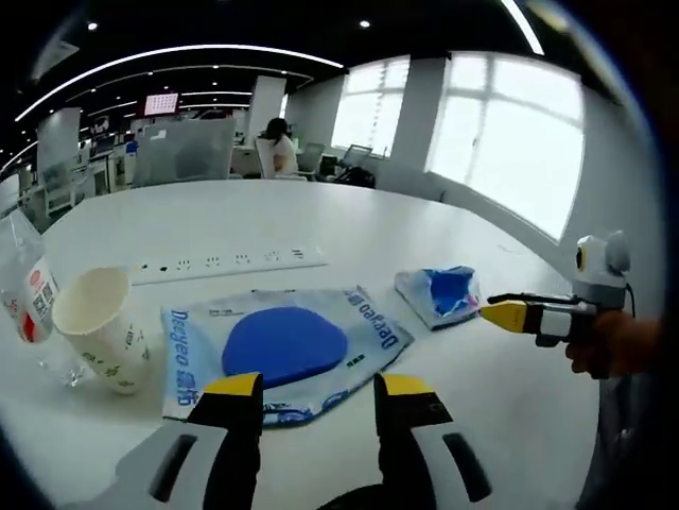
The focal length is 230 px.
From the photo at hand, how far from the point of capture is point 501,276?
437 millimetres

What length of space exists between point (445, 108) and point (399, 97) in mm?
860

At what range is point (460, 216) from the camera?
952 millimetres

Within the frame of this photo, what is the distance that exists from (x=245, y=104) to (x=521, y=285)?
259.98 inches

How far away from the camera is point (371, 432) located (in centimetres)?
13.7

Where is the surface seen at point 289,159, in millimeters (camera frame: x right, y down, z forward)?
(-403, -1121, 2103)

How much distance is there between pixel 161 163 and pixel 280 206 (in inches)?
26.11

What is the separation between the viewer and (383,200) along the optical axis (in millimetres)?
788

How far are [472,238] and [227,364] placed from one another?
30.53 inches

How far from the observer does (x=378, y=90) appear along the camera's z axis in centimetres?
274.6

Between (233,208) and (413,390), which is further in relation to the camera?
(233,208)

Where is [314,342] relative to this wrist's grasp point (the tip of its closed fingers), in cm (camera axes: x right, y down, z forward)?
(-1.0, 1.3, 6.6)

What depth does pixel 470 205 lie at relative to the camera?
190.4cm

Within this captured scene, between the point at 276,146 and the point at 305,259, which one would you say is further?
the point at 276,146

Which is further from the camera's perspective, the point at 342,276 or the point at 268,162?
the point at 268,162

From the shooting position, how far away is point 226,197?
0.535 meters

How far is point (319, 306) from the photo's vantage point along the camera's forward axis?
232 millimetres

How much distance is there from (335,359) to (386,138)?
343.4cm

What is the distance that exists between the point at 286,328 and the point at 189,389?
0.102m

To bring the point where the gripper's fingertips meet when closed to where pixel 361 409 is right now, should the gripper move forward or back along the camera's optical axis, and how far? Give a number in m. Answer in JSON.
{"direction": "forward", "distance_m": 0.030}

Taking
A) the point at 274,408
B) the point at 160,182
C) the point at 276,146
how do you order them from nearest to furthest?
the point at 274,408
the point at 160,182
the point at 276,146

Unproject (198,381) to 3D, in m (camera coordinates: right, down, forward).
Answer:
(-0.096, 0.083, 0.132)

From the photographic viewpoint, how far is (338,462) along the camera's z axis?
114 mm

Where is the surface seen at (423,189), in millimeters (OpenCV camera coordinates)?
(1118, -932, 2361)

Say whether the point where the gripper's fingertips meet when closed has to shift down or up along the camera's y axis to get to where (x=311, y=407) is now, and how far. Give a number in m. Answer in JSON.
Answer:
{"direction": "down", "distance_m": 0.053}

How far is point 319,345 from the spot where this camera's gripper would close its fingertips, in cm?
6.6

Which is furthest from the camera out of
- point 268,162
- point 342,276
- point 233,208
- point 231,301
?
point 268,162
